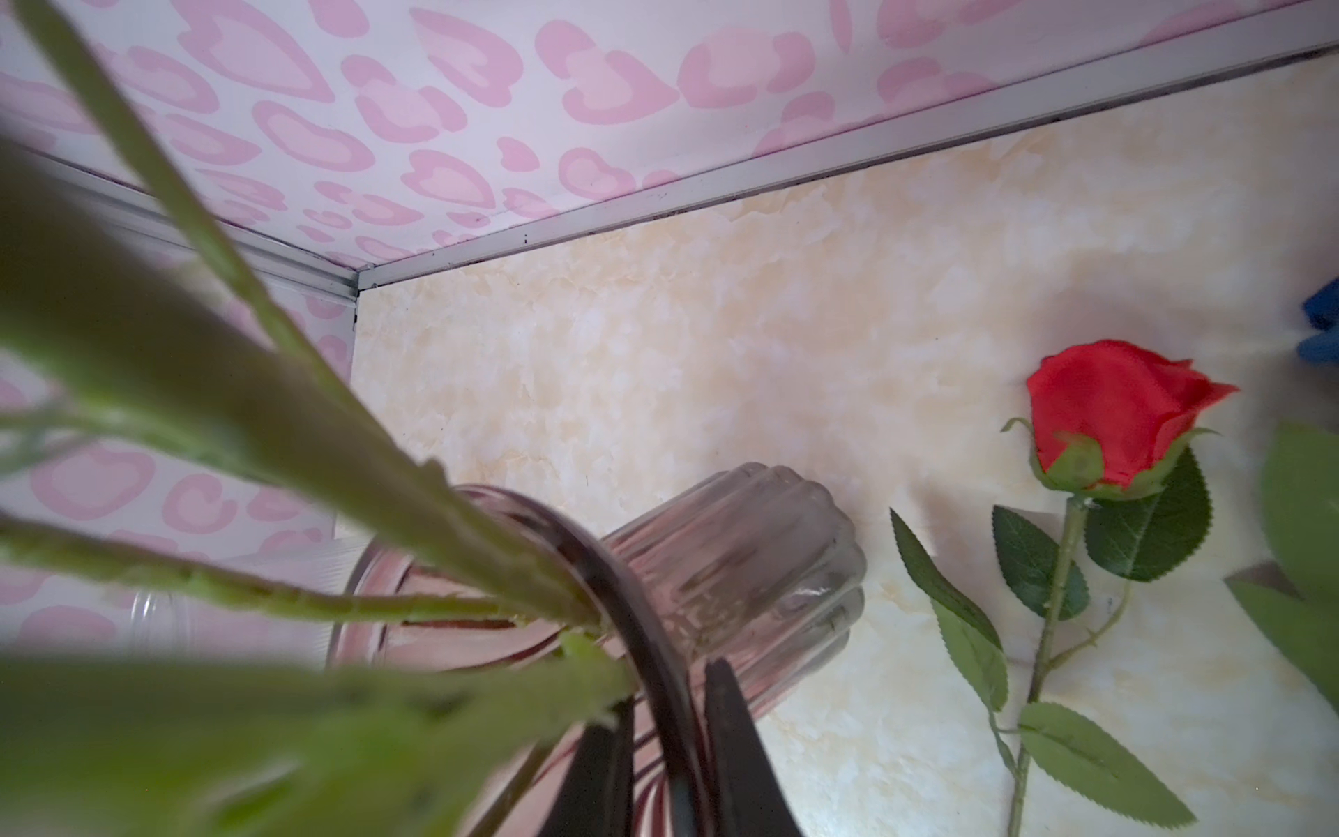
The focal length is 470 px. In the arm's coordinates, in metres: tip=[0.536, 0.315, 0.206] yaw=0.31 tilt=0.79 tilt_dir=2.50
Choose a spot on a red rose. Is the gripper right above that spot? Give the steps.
Red rose: at (1109, 390)
Spot straight below the gripper: (836, 564)
Gap right in the picture: about 0.110 m
Gap up in the picture: about 0.071 m
Picture right, in the arm's axes = (cos(yaw), sin(yaw)) = (cos(0.31), sin(0.31)) = (0.952, 0.305)
Picture up, in the arm's axes = (-sin(yaw), cos(yaw)) = (-0.305, 0.952)
Move = gap right * picture right + gap up * picture up = 0.110 * (0.952, 0.305) + 0.071 * (-0.305, 0.952) = (0.083, 0.101) m
Target = tip + move = (0.536, 0.315) + (0.083, 0.101) = (0.619, 0.416) m
Distance to move = sqrt(0.083^2 + 0.101^2) = 0.131 m
Lined up (within 0.02 m)? 0.131 >= 0.02, so no
